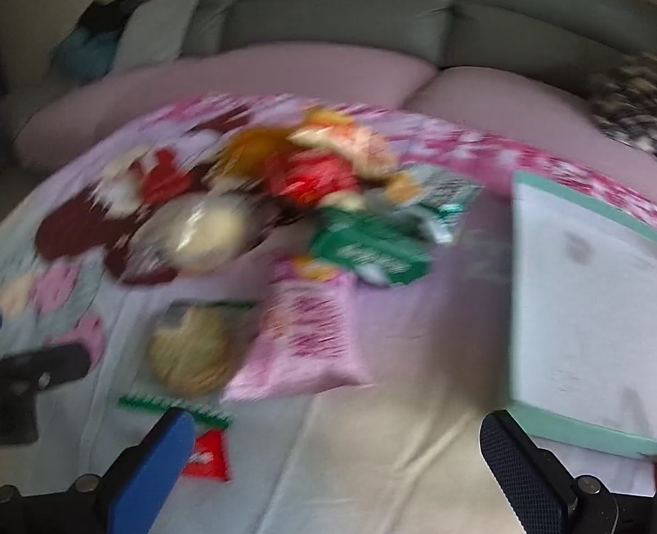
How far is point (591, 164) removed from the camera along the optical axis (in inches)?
14.71

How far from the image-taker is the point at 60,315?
0.207 meters

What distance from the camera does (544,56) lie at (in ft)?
2.220

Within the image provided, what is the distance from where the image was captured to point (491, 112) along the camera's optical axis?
1.534 ft

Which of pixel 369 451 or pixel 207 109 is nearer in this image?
pixel 369 451

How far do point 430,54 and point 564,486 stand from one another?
3.500ft

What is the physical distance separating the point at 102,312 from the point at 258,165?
0.605 feet

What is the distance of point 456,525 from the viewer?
4.44 inches

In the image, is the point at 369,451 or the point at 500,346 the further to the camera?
the point at 500,346

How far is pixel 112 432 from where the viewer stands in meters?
0.147

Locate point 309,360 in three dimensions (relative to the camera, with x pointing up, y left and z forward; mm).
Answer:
(-41, 9, 148)

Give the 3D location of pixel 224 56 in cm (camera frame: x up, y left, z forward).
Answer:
(63.4, 30.6, 85.1)

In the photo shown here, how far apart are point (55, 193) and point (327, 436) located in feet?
1.452

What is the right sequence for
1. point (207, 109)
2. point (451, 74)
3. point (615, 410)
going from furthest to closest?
1. point (451, 74)
2. point (207, 109)
3. point (615, 410)

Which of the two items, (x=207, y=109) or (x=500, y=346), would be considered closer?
(x=500, y=346)

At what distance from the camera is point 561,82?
0.682 meters

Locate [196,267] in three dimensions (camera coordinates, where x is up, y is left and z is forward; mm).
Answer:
(1, 90, 222)

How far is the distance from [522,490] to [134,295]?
0.247m

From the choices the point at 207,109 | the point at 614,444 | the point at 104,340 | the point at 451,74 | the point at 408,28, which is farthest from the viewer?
the point at 408,28

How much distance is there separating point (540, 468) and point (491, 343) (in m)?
0.128

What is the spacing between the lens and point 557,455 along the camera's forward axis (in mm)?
130

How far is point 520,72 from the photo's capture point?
730 mm

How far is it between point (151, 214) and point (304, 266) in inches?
7.49
